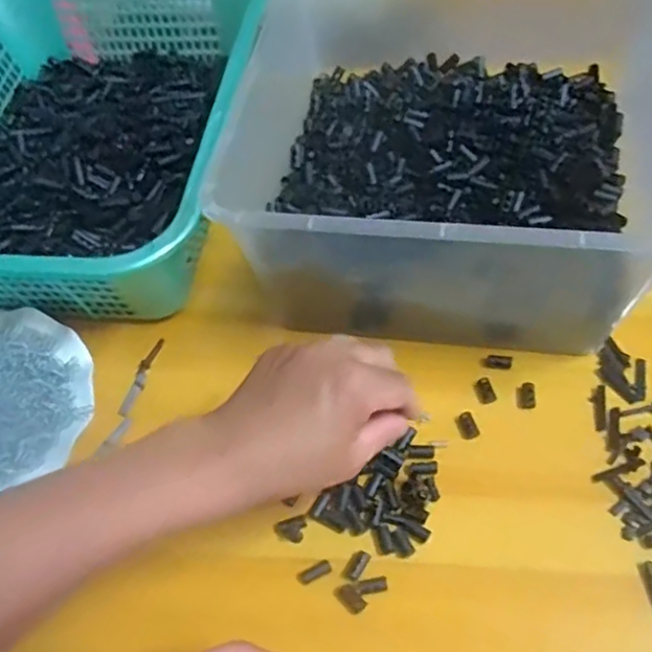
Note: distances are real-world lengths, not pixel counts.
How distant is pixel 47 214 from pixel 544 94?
418mm

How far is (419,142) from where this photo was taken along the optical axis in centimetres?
56.1

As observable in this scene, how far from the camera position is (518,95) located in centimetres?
55.8

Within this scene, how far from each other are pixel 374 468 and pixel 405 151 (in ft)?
0.924

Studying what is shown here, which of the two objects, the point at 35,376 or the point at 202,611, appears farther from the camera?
the point at 35,376

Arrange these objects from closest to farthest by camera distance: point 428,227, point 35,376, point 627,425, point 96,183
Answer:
point 428,227 → point 627,425 → point 35,376 → point 96,183

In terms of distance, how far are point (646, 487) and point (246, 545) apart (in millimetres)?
268

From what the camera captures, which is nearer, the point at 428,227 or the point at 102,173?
the point at 428,227

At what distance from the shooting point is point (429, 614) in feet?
1.266

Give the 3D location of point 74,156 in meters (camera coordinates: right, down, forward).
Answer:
(-0.216, -0.143, 0.592)

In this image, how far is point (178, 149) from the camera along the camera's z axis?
0.584 m

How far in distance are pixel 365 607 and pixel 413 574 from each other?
37 millimetres

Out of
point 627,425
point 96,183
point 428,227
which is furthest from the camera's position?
point 96,183

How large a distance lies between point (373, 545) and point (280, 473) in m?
0.108

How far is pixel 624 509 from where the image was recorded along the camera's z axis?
1.332 ft

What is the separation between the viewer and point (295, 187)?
0.531 metres

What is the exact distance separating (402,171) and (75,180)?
0.276 m

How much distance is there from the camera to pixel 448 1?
0.778 meters

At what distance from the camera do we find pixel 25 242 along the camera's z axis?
528 millimetres

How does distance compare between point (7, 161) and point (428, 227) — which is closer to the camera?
point (428, 227)

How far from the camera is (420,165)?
56.1 centimetres

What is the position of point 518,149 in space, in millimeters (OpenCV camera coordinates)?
(155, -139, 538)

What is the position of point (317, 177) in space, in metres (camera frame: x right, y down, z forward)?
(-0.006, -0.119, 0.550)
